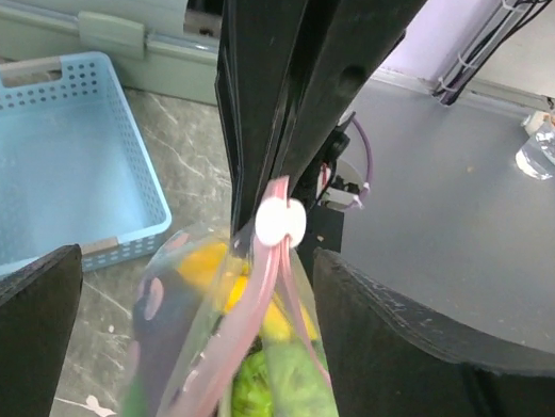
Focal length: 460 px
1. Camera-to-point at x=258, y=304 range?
About 6.3 inches.
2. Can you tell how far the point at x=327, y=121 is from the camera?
About 5.7 inches.
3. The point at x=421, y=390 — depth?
About 2.9 inches.
